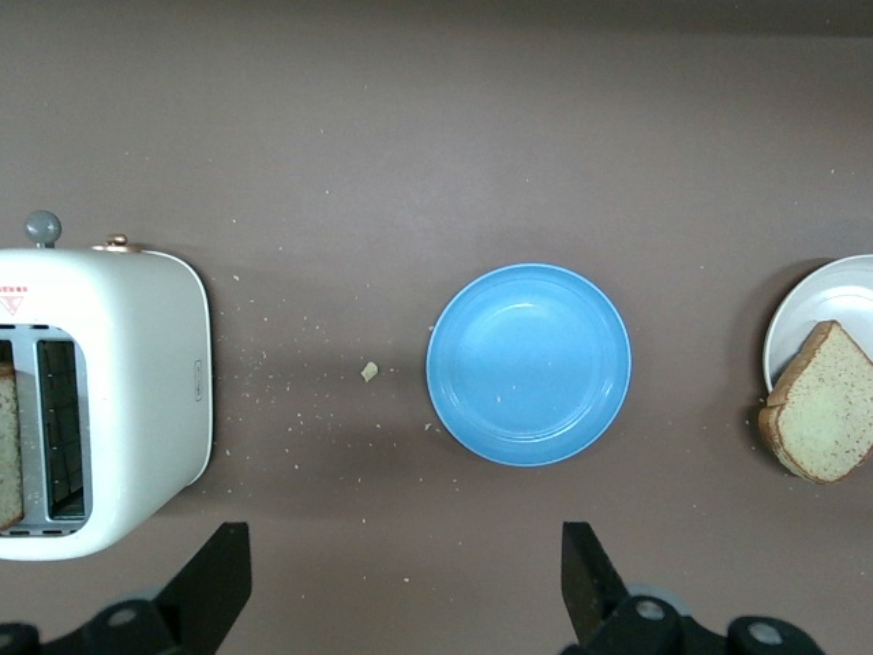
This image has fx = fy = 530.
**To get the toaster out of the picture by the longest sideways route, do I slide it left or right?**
Right.

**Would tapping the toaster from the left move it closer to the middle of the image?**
Yes.

